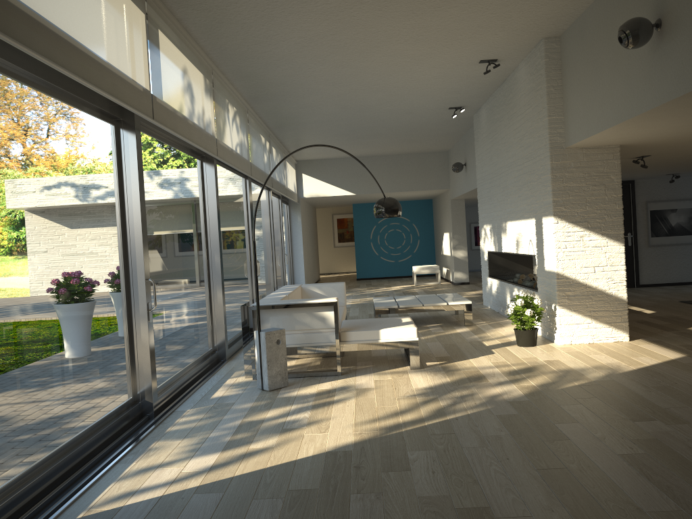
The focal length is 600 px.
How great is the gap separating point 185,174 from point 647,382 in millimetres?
4192

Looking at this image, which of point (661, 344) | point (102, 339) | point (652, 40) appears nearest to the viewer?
point (102, 339)

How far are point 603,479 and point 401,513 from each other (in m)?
0.98

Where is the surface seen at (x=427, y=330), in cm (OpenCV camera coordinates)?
(101, 97, 742)

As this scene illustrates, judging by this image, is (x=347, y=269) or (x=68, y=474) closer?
(x=68, y=474)

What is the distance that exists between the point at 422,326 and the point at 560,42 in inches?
147

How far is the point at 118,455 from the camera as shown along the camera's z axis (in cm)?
349

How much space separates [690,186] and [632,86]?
24.9 feet

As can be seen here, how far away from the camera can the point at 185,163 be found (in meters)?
5.52

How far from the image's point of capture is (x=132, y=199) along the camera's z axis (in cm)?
421

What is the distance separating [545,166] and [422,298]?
2.84 meters

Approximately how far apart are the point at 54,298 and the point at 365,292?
10.0m

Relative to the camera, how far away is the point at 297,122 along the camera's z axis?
9371mm

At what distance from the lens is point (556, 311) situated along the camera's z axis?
5985 millimetres

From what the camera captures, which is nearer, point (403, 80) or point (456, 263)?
point (403, 80)

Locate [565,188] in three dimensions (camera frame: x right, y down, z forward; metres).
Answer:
(2.17, -0.63, 5.94)

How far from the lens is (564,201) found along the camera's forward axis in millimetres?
5945

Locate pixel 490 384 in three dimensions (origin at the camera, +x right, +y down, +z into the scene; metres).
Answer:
(1.11, 1.02, 4.60)

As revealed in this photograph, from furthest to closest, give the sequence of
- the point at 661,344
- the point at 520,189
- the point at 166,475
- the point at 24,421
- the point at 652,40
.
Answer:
the point at 520,189, the point at 661,344, the point at 652,40, the point at 166,475, the point at 24,421

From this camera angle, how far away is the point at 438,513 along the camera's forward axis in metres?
2.51

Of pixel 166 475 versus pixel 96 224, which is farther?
pixel 96 224

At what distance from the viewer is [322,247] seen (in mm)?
21031

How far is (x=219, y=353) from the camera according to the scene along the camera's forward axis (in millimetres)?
6115
